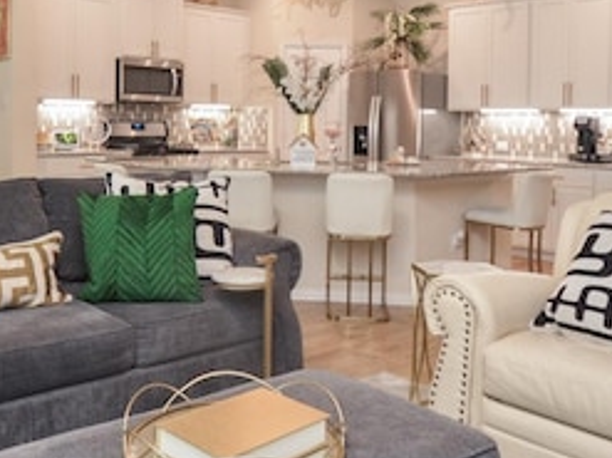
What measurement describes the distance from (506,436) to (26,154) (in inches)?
179

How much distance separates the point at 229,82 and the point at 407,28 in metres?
2.25

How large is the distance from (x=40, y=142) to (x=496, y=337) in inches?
195

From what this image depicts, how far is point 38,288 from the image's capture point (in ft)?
8.90

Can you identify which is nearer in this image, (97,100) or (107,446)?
(107,446)

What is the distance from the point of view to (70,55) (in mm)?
6280

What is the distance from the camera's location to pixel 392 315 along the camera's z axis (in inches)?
188

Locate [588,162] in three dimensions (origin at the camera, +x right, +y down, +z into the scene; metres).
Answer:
(2.44, -0.61, 6.74)

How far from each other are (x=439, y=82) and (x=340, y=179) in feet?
11.9

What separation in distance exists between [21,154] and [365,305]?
116 inches

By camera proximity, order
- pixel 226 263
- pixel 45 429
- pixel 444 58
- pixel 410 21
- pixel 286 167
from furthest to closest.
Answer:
pixel 444 58 > pixel 410 21 > pixel 286 167 > pixel 226 263 > pixel 45 429

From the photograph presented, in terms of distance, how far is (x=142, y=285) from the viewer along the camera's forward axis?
2845 mm

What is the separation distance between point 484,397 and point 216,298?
103 cm

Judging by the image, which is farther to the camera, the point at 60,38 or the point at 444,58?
the point at 444,58

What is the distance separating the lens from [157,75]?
6872 mm

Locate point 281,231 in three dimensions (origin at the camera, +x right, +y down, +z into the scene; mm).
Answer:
(-176, -2, 5050)

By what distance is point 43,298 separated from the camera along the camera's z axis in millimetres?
2724

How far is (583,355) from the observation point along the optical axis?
239 cm

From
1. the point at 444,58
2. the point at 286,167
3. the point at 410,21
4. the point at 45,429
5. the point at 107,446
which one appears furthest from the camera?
the point at 444,58

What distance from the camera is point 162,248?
2.88 meters

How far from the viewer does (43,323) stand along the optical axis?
2527 mm

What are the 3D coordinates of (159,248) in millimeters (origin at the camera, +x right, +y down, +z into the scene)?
(-564, 67, 2880)

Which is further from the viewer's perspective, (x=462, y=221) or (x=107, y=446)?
(x=462, y=221)
